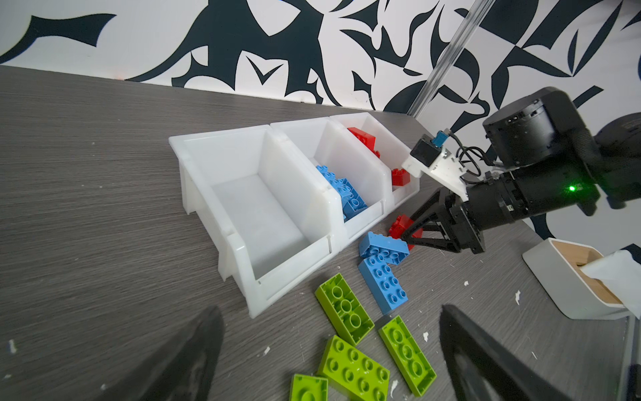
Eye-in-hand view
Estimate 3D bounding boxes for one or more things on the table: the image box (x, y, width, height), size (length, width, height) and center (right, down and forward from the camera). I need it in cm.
- green toy brick: [315, 273, 59, 73]; [6.5, 3.8, 2.2]; [2.3, 11.5, 25.5] cm

